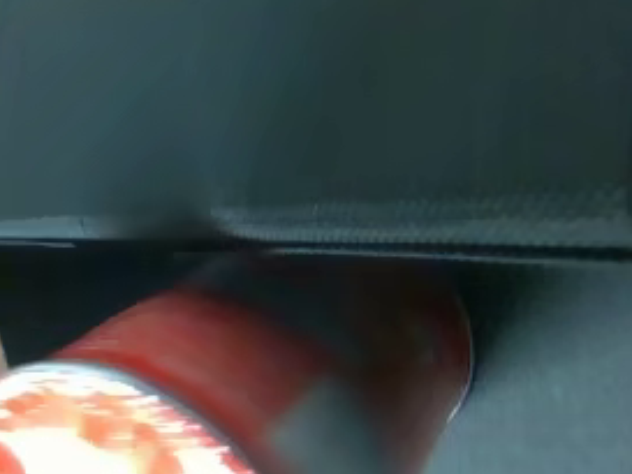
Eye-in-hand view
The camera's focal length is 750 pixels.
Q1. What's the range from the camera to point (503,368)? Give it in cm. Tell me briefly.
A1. Maybe 17.9cm.

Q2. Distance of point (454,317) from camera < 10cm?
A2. No.

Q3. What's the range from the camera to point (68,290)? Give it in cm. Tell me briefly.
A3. Roughly 19.6cm from the viewpoint.

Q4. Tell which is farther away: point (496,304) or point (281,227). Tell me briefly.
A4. Point (496,304).

